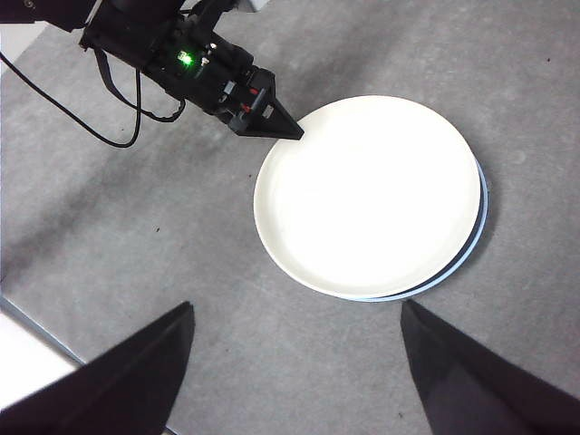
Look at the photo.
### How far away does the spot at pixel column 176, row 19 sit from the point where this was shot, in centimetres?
Around 34.1 centimetres.

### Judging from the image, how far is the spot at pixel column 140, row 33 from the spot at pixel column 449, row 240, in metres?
roughly 0.312 metres

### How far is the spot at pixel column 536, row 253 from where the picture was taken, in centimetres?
Its depth is about 34.8 centimetres.

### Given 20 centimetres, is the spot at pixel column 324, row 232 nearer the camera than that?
No.

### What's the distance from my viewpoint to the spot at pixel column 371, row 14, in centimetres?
Depth: 52.8 centimetres.

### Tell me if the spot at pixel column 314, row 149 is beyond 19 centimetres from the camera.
Yes.

